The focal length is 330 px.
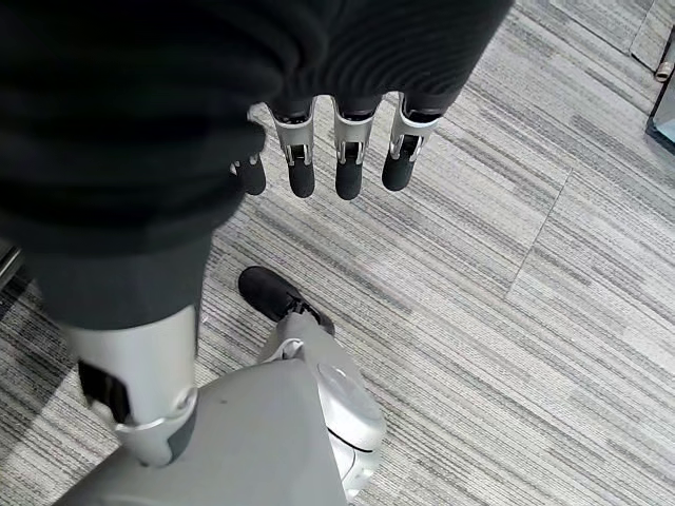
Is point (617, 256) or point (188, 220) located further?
point (617, 256)

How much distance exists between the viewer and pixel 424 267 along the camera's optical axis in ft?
2.042

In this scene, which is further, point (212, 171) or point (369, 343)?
point (369, 343)

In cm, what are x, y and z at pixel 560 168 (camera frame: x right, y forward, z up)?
(47.9, 67.1, 20.1)

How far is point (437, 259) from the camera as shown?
0.626 meters

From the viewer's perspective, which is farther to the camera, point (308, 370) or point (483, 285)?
point (483, 285)

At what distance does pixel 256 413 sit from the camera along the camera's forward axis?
14.3cm

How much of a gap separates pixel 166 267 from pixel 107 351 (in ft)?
0.069

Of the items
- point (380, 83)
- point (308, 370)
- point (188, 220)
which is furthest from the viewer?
point (308, 370)

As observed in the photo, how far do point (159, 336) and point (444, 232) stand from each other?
2.069 feet

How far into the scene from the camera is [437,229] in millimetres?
633

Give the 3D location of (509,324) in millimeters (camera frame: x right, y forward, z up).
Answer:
(353, 627, -105)

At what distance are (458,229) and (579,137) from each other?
332mm

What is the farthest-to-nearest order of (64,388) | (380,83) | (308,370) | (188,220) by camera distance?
1. (64,388)
2. (308,370)
3. (380,83)
4. (188,220)

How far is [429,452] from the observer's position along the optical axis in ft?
1.925

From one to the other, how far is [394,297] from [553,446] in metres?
0.397

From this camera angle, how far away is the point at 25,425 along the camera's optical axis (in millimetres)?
528

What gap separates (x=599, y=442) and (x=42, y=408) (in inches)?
38.46

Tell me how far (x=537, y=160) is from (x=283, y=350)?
2.192ft

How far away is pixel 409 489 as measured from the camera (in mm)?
576

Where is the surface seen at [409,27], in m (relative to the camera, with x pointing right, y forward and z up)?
(0.018, 0.069, 0.049)

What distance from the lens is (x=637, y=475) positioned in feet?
2.036

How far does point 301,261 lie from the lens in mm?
603
